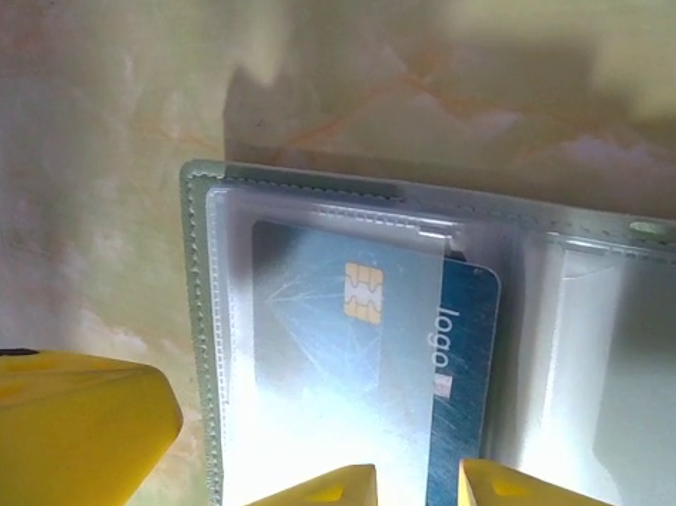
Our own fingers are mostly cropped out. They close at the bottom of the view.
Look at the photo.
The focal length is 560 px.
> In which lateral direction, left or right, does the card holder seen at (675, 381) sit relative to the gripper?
Hmm, right.
